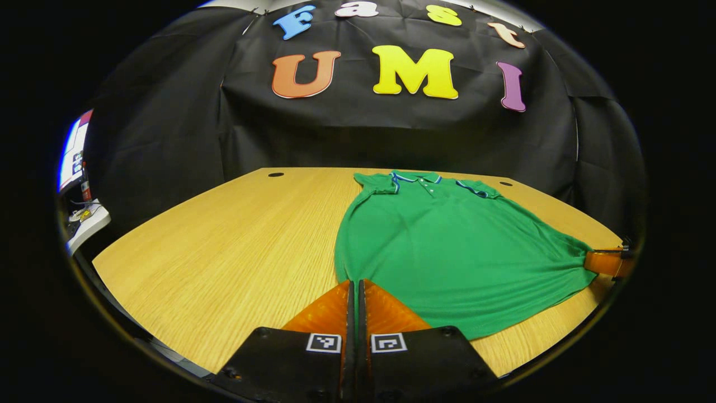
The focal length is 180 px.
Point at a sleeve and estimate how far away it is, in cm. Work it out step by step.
Pixel: (378, 183)
Edges: (359, 183), (396, 184)
Span in the image = √((396 - 359)² + (184 - 183)²) = 37 px
True span ≈ 9.1 cm
Depth = focal length · true span / span in the image = 180 · 9.1 / 37 = 44.3 cm
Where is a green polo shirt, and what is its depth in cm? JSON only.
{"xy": [438, 238], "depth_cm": 23.0}
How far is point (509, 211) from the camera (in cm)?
27.6
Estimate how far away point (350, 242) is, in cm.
23.0
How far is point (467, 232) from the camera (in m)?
0.239
